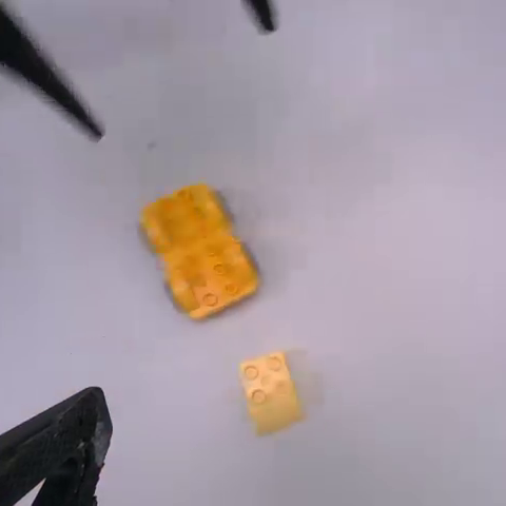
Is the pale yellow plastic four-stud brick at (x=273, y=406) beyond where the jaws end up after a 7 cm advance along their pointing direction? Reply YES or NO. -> YES
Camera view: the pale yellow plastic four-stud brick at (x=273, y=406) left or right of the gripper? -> left
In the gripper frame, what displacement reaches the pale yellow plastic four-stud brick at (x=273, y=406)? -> left 2.5 cm, then down 13.4 cm, then forward 13.2 cm
